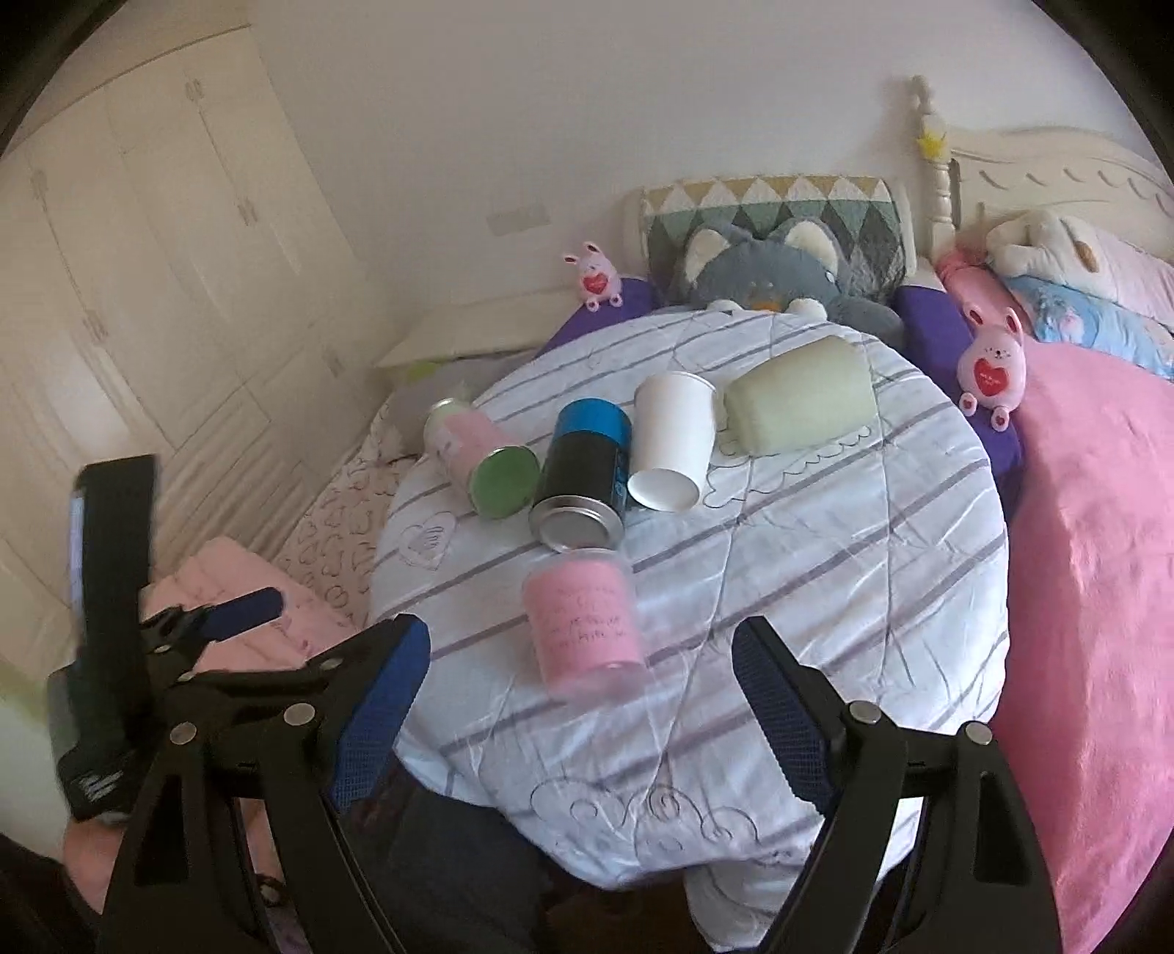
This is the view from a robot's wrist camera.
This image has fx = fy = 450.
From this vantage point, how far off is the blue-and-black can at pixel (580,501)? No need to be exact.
0.29 meters.
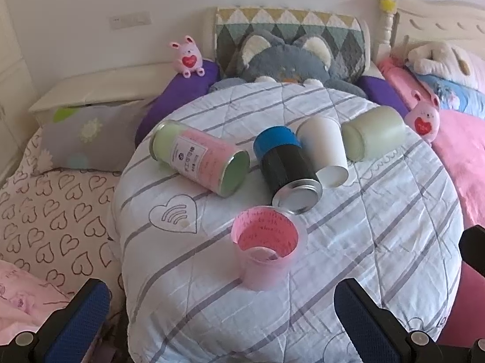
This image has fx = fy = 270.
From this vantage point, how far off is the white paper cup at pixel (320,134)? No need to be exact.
0.35 meters.
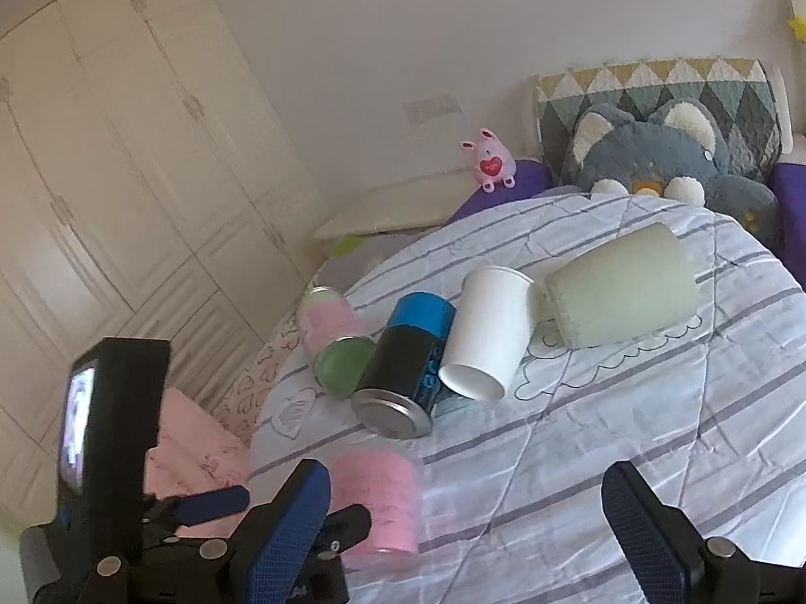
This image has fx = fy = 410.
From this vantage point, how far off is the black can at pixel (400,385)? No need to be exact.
0.29 meters.
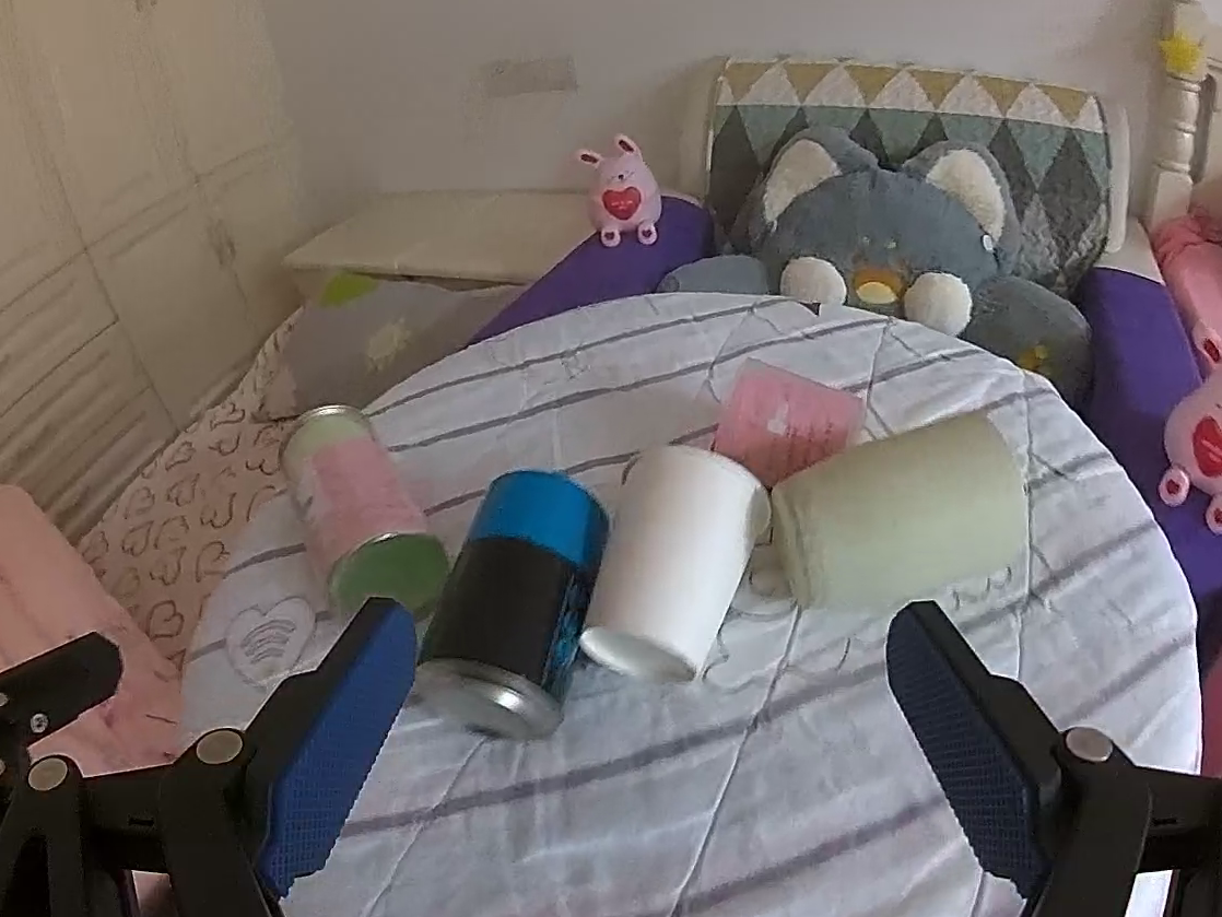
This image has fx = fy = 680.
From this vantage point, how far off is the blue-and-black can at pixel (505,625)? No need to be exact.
0.25 meters.
